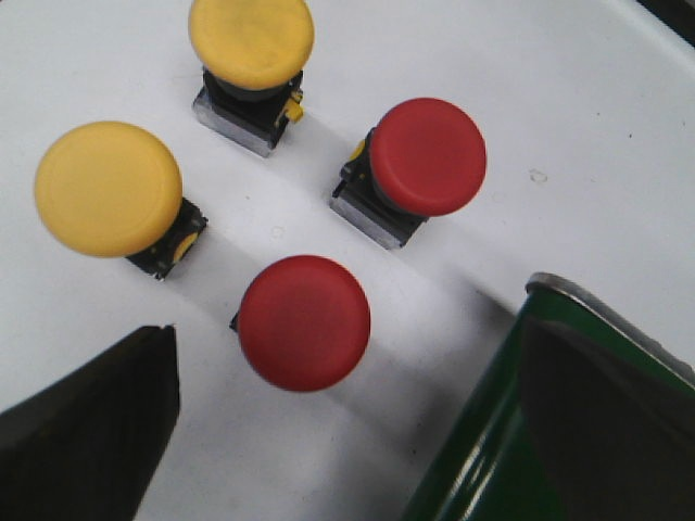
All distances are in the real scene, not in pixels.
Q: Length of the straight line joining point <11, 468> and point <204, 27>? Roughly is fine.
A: Straight line: 0.13m.
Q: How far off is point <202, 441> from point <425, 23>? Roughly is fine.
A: Close to 0.21m.
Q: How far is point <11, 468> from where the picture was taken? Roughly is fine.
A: About 0.06m.
